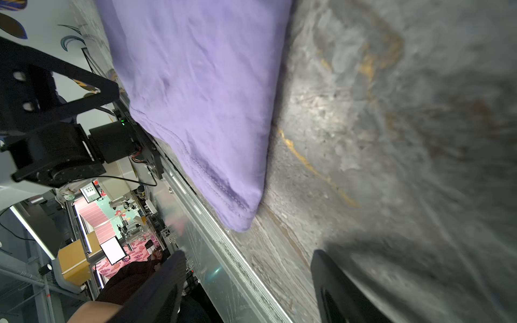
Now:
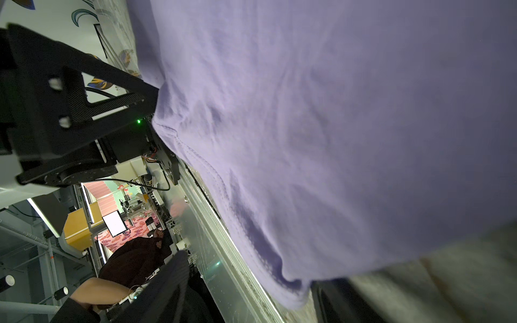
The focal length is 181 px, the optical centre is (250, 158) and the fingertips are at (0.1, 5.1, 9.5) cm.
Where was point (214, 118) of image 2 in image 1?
[165, 85]
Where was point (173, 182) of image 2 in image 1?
[158, 176]
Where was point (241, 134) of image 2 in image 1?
[177, 84]
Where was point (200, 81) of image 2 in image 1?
[153, 60]
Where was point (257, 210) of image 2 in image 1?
[207, 152]
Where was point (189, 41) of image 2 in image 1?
[141, 30]
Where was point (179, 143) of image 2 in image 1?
[150, 124]
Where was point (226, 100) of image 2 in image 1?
[170, 68]
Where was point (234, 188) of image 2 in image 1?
[191, 143]
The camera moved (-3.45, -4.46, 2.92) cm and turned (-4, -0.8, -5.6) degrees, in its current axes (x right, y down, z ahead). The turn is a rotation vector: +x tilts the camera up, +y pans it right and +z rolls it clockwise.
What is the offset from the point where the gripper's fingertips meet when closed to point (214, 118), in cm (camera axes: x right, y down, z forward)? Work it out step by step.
Same point in image 1: (165, 85)
Lens distortion: small, but non-square pixels can throw off triangulation
Depth ≈ 9.4 cm
Right of the camera ≈ -1.9 cm
Down from the camera ≈ -1.9 cm
Offset = (right, down, depth) − fingertips = (-1.9, -1.9, 9.4) − (0.1, 5.1, 9.5) = (-2.0, -7.0, -0.1) cm
Between the fingers? no
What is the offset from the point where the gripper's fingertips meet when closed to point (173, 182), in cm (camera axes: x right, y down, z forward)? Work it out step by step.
Same point in image 1: (158, 176)
Lens distortion: small
Without the rotation = (158, 176) rotated by (4, 0.8, 5.6) degrees = (161, 154)
Shift in y = 154 − 182 = -28 px
Pixels from centre = 154 − 158 = -4 px
Depth = (focal length × move down − pixels from centre × move ahead) / shift = (181 × (-4.46) − (-4) × 2.92) / (-28) = (-807.26 − (-11.68)) / (-28) = -795.58 / (-28) = 28.4 cm
Right of the camera ≈ -12.0 cm
Down from the camera ≈ 3.5 cm
Offset = (right, down, depth) − fingertips = (-12.0, 3.5, 28.4) − (0.1, 5.1, 9.5) = (-12.1, -1.6, 18.9) cm
Between the fingers? no
